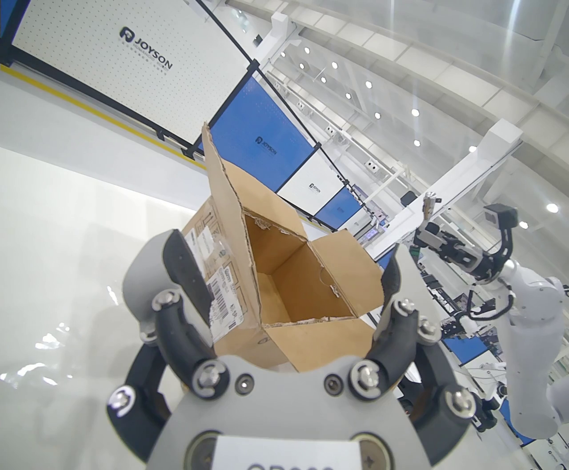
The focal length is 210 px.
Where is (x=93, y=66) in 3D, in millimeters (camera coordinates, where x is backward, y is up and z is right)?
(-1429, 1256, -1472)

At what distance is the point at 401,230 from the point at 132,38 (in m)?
7.005

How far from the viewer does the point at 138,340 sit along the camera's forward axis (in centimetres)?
26.7

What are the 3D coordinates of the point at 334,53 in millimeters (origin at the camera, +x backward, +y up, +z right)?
(-6764, 6010, 1447)

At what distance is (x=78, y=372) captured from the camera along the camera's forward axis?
8.04 inches

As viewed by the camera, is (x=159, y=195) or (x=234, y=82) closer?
(x=159, y=195)

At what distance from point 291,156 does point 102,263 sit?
297.5 cm

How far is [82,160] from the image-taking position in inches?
46.50

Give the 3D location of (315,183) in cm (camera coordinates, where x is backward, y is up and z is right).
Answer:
(-370.7, 90.6, 44.8)

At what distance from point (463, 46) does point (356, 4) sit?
3.168 metres

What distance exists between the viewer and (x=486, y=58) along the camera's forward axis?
14.979ft

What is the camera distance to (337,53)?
22.644ft

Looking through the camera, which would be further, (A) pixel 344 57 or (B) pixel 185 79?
(A) pixel 344 57

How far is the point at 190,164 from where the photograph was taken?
2.224 metres

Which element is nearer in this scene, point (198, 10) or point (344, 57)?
point (198, 10)

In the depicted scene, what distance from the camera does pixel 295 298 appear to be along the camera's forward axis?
0.555 m

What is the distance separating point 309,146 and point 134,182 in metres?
2.305

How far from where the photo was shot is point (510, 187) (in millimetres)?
5964

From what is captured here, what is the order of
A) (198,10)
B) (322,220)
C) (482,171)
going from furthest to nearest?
(482,171) → (322,220) → (198,10)

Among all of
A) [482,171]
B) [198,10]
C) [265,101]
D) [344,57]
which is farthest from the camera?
[344,57]

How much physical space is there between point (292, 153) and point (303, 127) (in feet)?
1.202

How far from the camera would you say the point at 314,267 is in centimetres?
54.4

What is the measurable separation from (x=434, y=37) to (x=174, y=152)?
7.171 metres
